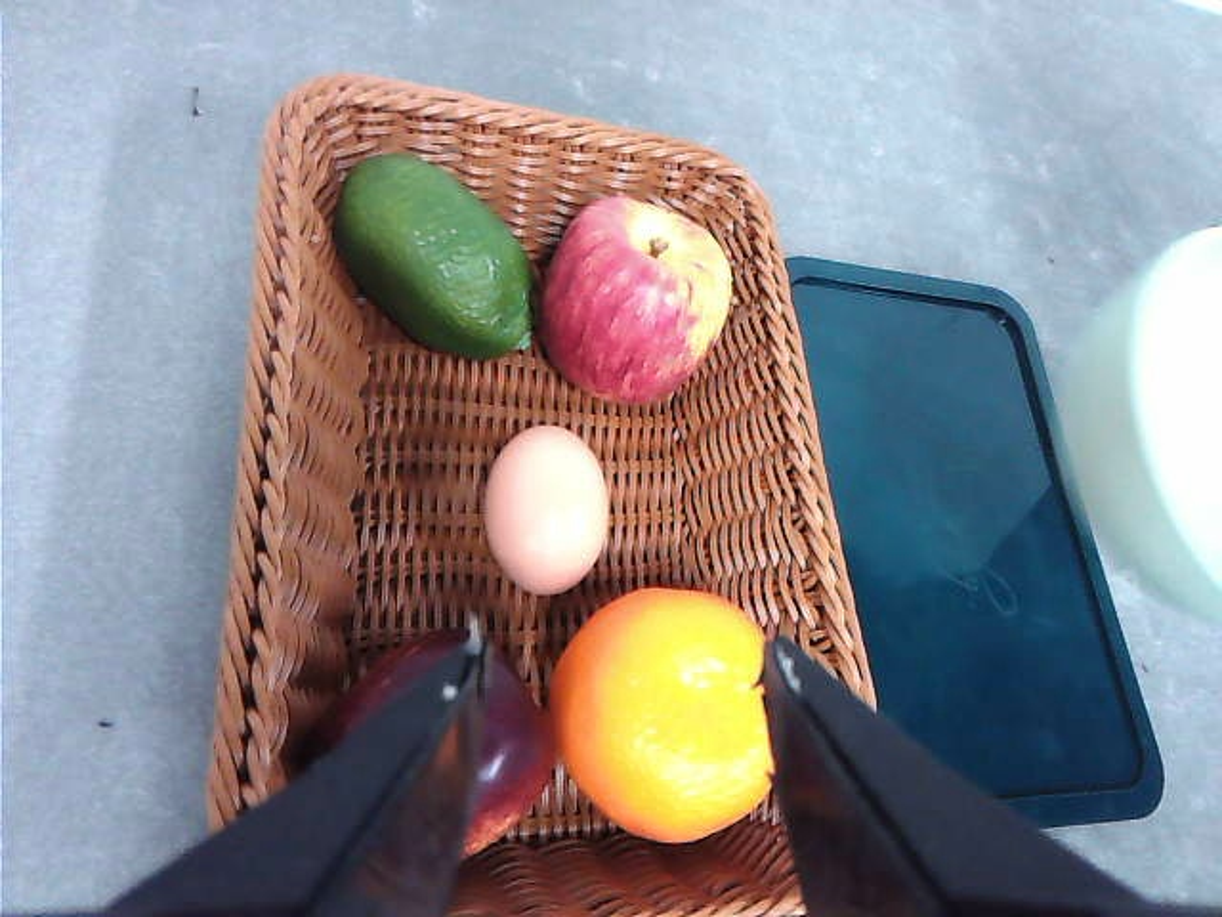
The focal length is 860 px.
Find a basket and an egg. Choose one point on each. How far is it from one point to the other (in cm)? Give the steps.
Basket: pixel (289, 480), depth ≈ 25.5 cm
Egg: pixel (548, 511), depth ≈ 29.1 cm
Gap across the image ≈ 7.3 cm
Depth gap = 29.1 - 25.5 = 3.6 cm
Distance = sqrt(gap across the image^2 + depth gap^2) = sqrt(7.3^2 + 3.6^2) = 8.1 cm
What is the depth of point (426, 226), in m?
0.302
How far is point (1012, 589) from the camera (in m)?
0.410
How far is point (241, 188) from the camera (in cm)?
35.7
